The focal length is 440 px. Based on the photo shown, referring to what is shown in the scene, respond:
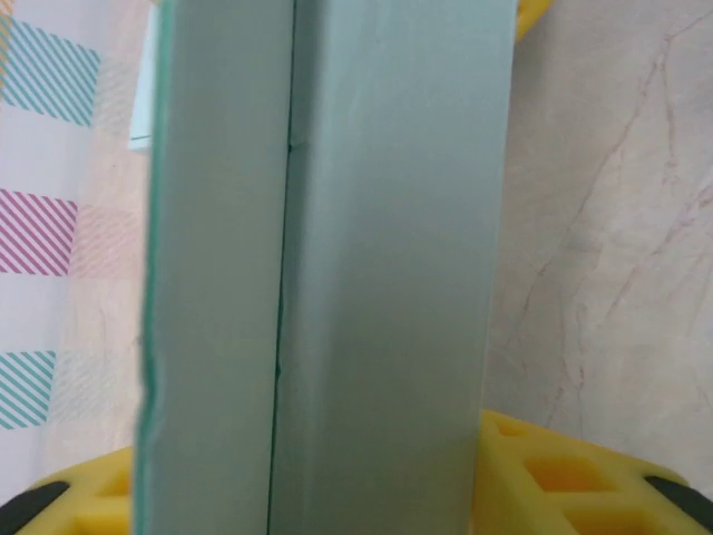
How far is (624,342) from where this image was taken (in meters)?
0.127

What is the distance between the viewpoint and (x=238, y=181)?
0.061 metres

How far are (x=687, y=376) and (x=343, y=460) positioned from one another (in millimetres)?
102

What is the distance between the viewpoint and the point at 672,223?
12.2 centimetres

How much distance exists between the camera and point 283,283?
7.0 centimetres

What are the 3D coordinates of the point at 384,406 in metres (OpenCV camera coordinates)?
(0.006, 0.023, 0.073)

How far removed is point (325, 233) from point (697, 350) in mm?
110

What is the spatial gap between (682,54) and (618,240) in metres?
0.055

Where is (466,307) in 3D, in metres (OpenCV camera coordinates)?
(0.020, 0.006, 0.074)

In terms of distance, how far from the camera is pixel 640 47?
0.131 m

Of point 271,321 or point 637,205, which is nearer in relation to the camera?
point 271,321

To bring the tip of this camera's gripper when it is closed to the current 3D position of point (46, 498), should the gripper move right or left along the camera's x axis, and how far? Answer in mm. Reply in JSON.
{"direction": "left", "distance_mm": 43}

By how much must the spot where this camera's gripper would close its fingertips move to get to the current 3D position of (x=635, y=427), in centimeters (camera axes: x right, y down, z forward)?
(8.0, 1.0, 3.1)

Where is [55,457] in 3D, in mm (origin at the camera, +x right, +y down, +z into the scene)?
(-317, 203, 465)

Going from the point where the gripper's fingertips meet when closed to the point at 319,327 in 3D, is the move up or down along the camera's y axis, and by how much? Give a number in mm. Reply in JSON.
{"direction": "up", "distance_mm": 26}

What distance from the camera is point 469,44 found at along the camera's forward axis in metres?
0.072

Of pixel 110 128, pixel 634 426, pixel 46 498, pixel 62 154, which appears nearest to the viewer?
pixel 46 498

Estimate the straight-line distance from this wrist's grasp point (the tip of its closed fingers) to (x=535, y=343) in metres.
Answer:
0.080

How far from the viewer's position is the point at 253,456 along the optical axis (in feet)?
0.216

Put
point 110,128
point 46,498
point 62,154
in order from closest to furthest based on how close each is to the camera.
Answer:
point 46,498 < point 110,128 < point 62,154

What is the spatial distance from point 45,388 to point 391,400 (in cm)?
57.1

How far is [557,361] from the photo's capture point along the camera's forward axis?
0.456 ft

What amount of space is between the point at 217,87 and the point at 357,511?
0.231ft

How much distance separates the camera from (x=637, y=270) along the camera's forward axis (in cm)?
12.7

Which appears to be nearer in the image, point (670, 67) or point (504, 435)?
point (504, 435)
